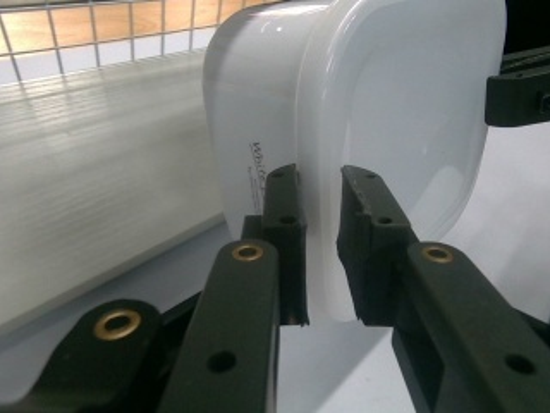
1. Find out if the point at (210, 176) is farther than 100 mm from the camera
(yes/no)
Yes.
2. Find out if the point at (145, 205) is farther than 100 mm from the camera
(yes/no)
Yes.
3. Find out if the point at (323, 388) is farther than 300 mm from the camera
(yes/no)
No.
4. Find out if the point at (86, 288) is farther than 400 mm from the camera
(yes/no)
No.
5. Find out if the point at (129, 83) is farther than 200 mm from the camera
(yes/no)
Yes.
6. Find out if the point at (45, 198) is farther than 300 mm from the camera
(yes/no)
No.
